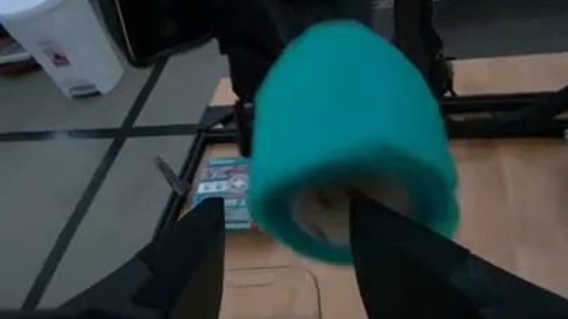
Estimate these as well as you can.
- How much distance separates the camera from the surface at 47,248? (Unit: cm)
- About 176.0 centimetres from the camera.
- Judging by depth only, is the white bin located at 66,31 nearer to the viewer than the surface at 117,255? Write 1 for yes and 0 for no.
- 0
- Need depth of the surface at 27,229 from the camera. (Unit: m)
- Its depth is about 1.855 metres.
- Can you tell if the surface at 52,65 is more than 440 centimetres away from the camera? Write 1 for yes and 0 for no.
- 0
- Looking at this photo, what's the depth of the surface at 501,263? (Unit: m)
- About 0.562 metres.
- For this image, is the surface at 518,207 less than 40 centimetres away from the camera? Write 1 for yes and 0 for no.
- 0
